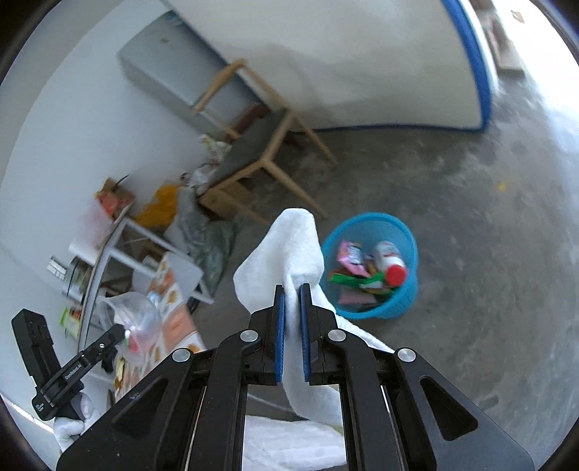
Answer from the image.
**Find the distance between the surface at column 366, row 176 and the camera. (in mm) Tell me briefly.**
872 mm.

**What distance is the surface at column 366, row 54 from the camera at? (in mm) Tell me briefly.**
Around 612 mm.

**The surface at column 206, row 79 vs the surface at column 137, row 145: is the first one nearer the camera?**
yes

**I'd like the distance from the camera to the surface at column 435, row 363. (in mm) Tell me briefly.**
Somewhere near 401 mm.

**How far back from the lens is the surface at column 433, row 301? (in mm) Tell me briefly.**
It's 485 mm away.

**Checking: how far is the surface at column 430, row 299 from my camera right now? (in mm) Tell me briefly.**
Roughly 495 mm from the viewpoint.

